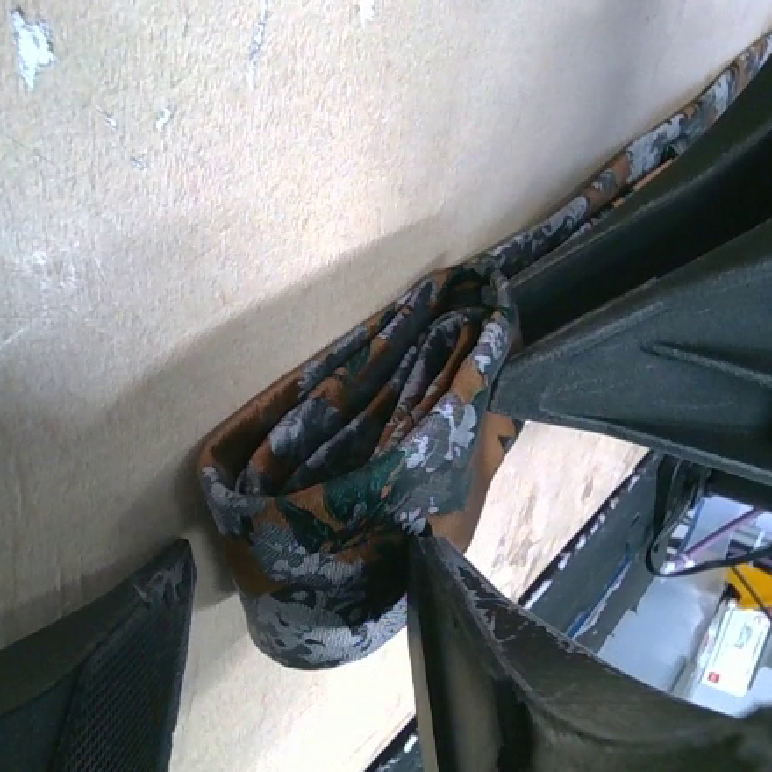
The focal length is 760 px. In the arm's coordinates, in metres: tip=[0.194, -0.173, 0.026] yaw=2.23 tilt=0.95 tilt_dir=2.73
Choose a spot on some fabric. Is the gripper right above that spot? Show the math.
Fabric: at (323, 492)
Where the gripper would land: (313, 555)
Gap right in the image ≈ -0.002 m
Gap up in the image ≈ 0.017 m
Image right, in the arm's axes = (cos(yaw), sin(yaw)) = (cos(2.23), sin(2.23)) = (-0.612, 0.790)
Image up, in the arm's axes = (-sin(yaw), cos(yaw)) = (-0.790, -0.612)
Move = gap right × image right + gap up × image up = -0.002 × (-0.612, 0.790) + 0.017 × (-0.790, -0.612) = (-0.012, -0.012) m
Goal = tip + move = (0.194, -0.173) + (-0.012, -0.012) = (0.182, -0.185) m
Length of the move = √((-0.012)² + (-0.012)²) = 0.017 m
Lined up (within 0.02 m)? 0.017 < 0.02, so yes
